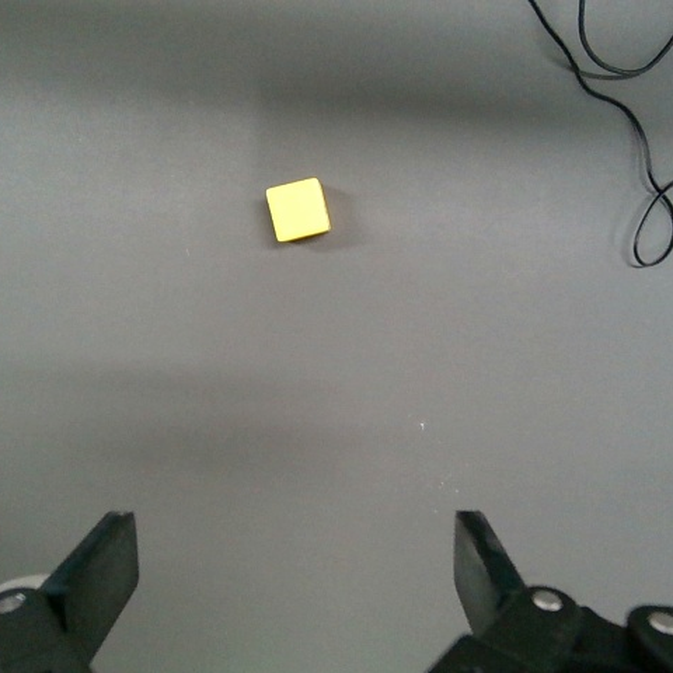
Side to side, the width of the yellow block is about 0.05 m.
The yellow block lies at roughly 0.51 m from the camera.
